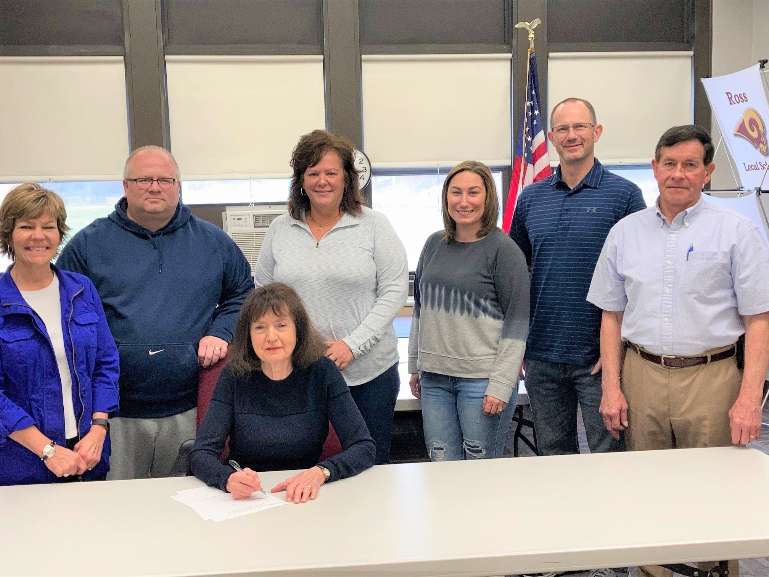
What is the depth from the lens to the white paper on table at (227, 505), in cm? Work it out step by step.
Edge pixels: (176, 493), (287, 503)
True size across the line of sight ≈ 26.1 cm
Size in the image = √((287 - 176)² + (503 - 493)²) = 111 px
Focal length ≈ 630 px
Distance from the camera = focal length · true size / size in the image = 630 · 26.1 / 111 = 148.1 cm
